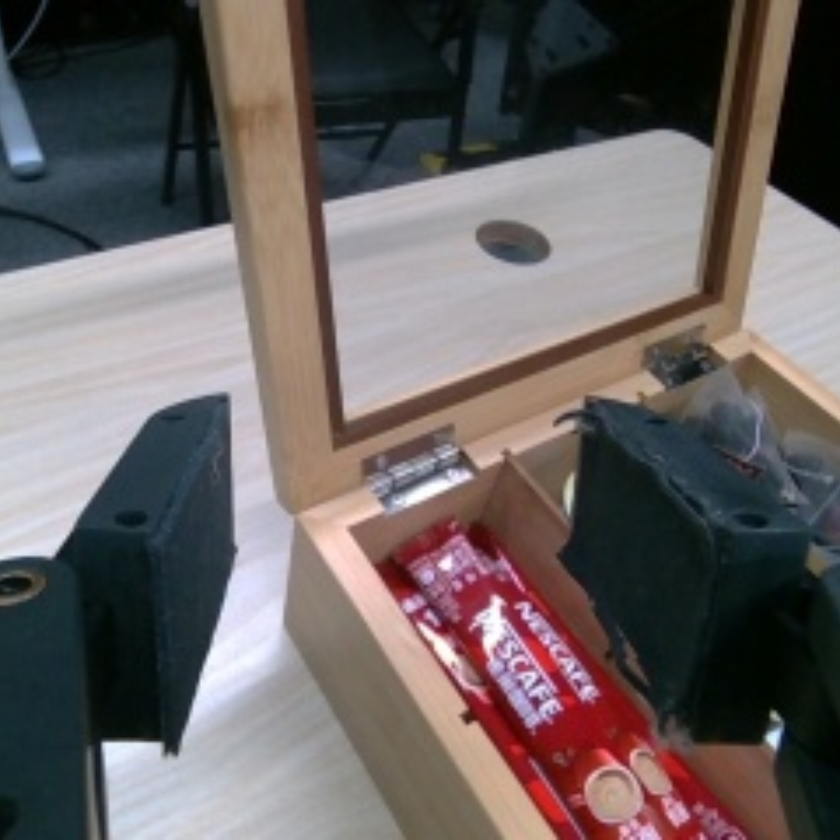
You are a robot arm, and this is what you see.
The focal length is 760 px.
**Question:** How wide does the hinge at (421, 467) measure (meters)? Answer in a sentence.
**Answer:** To fit around the hinge at (421, 467), the fingers should spread 0.019 meters.

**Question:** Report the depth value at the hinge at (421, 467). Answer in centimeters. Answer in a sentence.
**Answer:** The z-distance from the camera to the hinge at (421, 467) is 26.2 centimeters.

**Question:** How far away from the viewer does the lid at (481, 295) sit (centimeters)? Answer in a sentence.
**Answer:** In this image, the depth of the lid at (481, 295) is roughly 26.2 centimeters.

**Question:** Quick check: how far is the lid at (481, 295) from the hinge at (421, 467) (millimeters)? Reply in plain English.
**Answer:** Straight-line distance, the lid at (481, 295) to the hinge at (421, 467): 63 millimeters.

